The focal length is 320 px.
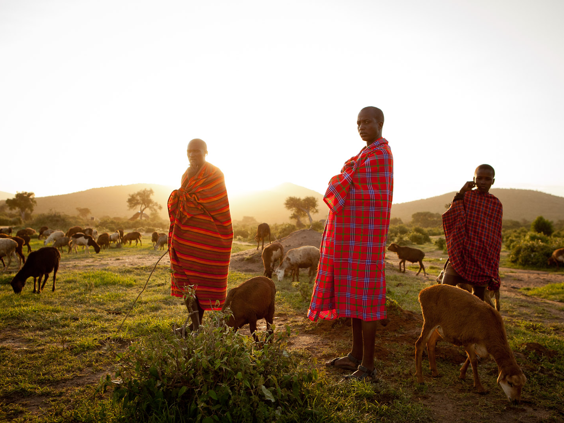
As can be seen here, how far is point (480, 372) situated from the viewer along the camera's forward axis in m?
3.95

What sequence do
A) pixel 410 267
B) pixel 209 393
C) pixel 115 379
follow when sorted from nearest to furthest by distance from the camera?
pixel 209 393 < pixel 115 379 < pixel 410 267

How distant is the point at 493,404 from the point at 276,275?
8.32 metres

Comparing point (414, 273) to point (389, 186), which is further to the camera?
point (414, 273)

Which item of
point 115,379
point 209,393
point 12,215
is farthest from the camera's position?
point 12,215

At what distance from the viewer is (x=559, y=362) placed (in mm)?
4196

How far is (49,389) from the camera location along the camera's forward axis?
353 centimetres

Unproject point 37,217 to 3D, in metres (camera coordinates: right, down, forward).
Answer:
(-30.26, 0.76, 40.24)

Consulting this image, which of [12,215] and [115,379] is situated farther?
[12,215]

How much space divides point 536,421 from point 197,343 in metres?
3.28

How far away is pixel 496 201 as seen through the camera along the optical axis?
473 centimetres

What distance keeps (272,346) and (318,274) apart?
1323mm

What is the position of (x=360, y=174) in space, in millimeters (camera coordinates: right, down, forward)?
(897, -416, 3546)

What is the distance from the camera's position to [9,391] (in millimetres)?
3482

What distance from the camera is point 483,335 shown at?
327cm

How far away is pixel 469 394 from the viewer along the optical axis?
340cm

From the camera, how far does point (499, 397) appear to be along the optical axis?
11.0ft

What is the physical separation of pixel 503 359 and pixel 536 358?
183cm

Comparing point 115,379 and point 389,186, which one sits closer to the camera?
point 115,379

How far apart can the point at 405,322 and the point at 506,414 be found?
2.51m

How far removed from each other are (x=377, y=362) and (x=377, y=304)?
3.82 feet

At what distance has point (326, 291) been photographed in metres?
3.71

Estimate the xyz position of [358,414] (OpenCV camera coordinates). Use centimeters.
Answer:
(70, 185, 286)
